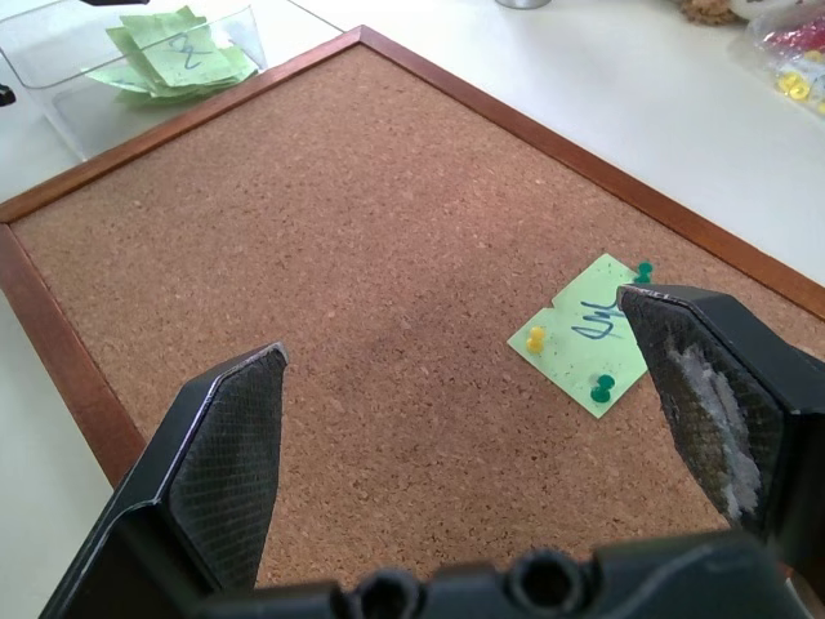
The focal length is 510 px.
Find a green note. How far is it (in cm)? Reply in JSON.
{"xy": [588, 342], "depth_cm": 23.4}
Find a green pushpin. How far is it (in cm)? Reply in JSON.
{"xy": [600, 393], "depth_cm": 21.9}
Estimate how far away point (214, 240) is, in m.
0.275
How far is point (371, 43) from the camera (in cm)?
38.0
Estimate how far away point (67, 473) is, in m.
0.210
